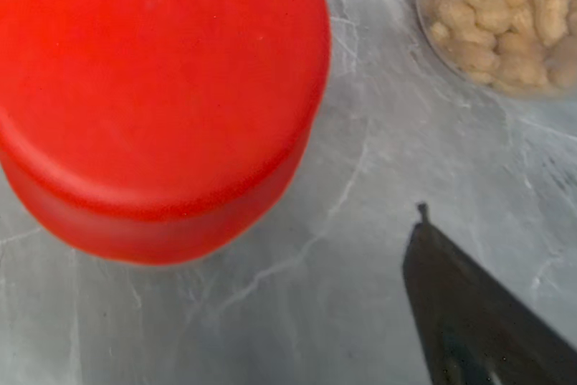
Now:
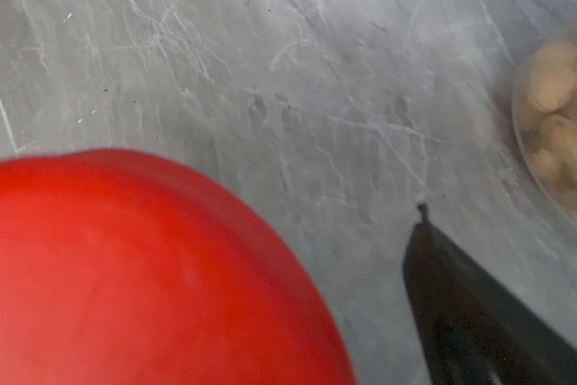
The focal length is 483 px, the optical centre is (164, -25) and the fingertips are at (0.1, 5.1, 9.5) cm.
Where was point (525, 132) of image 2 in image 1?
[425, 16]
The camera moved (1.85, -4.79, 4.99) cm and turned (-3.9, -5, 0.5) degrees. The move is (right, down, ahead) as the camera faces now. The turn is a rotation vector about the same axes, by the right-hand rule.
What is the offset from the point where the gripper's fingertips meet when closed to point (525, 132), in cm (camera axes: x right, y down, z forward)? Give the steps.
Match in image 1: (425, 16)
Lens distortion: small
With the camera's turn undone = (425, 16) rotated by (3.9, 5, -0.5) degrees = (482, -18)
Shift in y = -18 - 132 = -150 px
Pixels from centre = -18 - (-25) = 7 px
Depth = (focal length × move down - pixels from centre × move ahead) / shift = (483 × (-4.79) - 7 × 4.99) / (-150) = (-2313.57 - 34.93) / (-150) = -2348.5 / (-150) = 15.7 cm
Right of the camera ≈ 11.8 cm
Down from the camera ≈ 4.7 cm
From the fingertips = (right, down, depth) - fingertips = (11.8, 4.7, 15.7) - (0.1, 5.1, 9.5) = (11.7, -0.4, 6.2) cm
Would the fingertips close on that exact spot? no
